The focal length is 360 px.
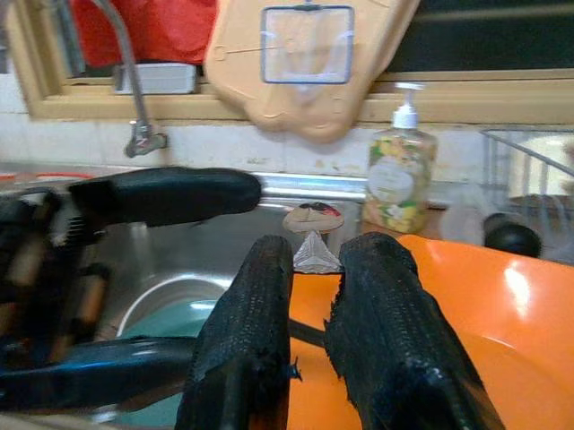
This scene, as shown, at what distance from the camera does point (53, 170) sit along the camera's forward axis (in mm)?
754

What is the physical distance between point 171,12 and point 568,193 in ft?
2.102

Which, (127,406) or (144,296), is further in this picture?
(144,296)

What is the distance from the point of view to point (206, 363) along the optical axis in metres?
0.060

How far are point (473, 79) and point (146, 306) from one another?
1.977 ft

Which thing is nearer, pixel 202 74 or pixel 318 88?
pixel 318 88

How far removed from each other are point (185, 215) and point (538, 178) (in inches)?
16.93

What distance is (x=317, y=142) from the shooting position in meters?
0.599

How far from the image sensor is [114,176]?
0.148m

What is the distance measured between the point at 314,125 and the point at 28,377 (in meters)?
0.518

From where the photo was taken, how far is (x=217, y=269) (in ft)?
1.985

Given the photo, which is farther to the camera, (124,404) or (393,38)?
(393,38)

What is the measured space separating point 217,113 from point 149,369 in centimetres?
58.7

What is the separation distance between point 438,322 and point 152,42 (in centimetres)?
71.7

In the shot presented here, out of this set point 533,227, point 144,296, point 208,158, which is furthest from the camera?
point 208,158

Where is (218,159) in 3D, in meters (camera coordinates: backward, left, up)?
(-0.667, 0.125, 0.097)

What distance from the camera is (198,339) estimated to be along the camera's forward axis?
6.8cm

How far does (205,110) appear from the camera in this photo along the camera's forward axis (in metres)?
0.652

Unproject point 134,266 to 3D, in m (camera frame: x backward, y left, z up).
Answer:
(-0.592, 0.250, -0.091)

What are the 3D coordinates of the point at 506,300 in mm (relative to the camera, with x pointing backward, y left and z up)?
(-262, -162, -66)

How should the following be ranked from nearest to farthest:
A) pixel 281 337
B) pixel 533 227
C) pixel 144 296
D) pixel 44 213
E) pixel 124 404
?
pixel 281 337, pixel 124 404, pixel 44 213, pixel 533 227, pixel 144 296

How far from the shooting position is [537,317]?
0.247 m

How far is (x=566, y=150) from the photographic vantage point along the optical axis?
414 millimetres
